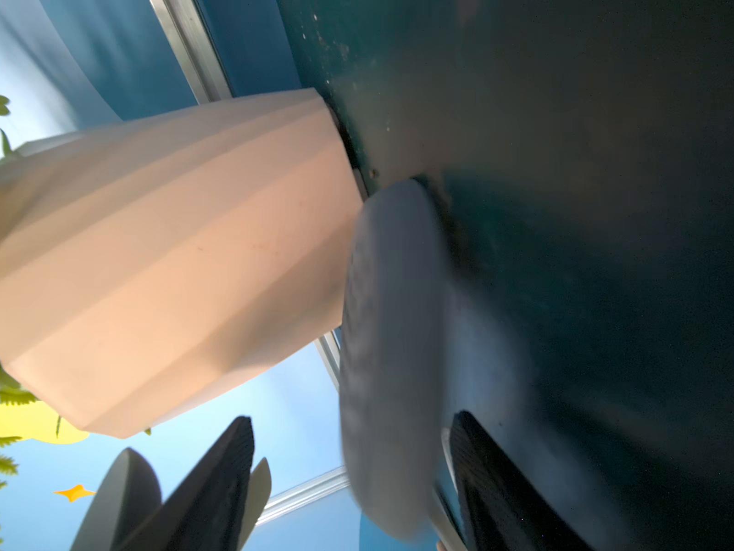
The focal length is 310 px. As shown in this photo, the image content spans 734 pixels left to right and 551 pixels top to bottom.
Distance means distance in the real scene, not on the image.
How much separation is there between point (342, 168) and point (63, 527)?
901 mm

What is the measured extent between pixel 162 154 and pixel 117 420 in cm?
13.5

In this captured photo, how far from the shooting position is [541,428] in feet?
0.268

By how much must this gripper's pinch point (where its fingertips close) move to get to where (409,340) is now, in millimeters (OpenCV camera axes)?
(13, -30, -13)

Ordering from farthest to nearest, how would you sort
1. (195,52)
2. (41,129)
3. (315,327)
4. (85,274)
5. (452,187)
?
(41,129) > (195,52) > (315,327) > (85,274) > (452,187)

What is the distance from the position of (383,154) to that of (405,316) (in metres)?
0.067

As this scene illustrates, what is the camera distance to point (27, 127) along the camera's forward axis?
0.865 ft

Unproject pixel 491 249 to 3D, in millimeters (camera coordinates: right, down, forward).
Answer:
(28, -6, 73)

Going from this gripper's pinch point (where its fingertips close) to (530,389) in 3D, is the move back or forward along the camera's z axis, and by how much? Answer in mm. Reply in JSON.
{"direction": "back", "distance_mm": 18}

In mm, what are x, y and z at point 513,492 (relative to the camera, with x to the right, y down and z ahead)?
(31, 43, 71)

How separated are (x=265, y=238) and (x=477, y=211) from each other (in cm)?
11.4

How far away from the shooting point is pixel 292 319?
0.598 ft

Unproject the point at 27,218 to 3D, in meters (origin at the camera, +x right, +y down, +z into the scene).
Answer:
(-0.151, -0.023, 0.125)

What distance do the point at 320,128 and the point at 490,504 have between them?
0.159m

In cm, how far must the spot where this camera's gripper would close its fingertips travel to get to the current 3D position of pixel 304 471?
85.4

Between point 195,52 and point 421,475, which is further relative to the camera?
point 195,52

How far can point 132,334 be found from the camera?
0.144 m

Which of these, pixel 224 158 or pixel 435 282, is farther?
pixel 224 158

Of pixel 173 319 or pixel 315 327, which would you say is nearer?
pixel 173 319

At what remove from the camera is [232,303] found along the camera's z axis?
0.159 metres

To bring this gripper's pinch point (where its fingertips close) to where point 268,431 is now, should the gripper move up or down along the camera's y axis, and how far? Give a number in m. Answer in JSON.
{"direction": "down", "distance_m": 0.271}

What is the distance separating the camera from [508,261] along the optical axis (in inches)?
2.70

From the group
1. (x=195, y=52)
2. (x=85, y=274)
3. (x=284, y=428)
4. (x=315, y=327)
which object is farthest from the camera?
(x=284, y=428)

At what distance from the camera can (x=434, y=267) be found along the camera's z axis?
87mm

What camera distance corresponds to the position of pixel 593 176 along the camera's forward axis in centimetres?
4.2

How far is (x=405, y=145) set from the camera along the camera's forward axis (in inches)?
3.87
